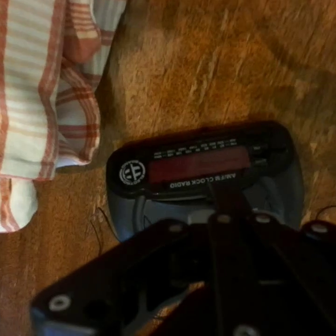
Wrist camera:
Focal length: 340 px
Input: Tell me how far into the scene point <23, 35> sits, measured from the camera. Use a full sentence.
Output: Seen from the camera, point <23, 35> lies at a depth of 15.9 centimetres.
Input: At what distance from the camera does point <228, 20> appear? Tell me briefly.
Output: Measured from the camera, point <228, 20> is 22.5 centimetres away.
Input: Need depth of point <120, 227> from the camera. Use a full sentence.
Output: From the viewpoint of this photo, point <120, 227> is 23.8 centimetres away.
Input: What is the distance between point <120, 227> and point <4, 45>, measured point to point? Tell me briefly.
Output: Going straight from point <120, 227> to point <4, 45> covers 13.4 centimetres.
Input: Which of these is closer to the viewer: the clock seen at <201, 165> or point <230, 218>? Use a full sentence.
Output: Measured from the camera, the closer of the clock seen at <201, 165> and point <230, 218> is point <230, 218>.
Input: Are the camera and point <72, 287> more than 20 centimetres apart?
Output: no
